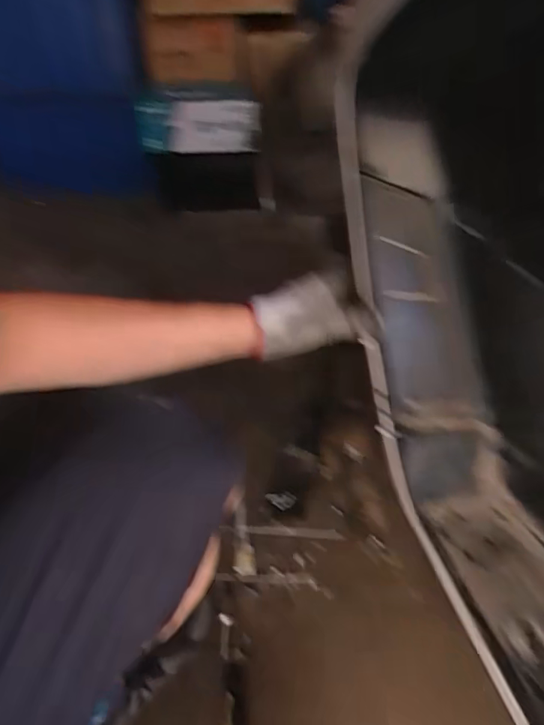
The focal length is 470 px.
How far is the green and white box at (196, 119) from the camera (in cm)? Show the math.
Opposite edges: (136, 121), (259, 121)
Physical size ~ 33.7 cm
Size in the image = 259 - 136 = 123 px
Depth = focal length * physical size / size in the image = 470 * 33.7 / 123 = 128.8 cm
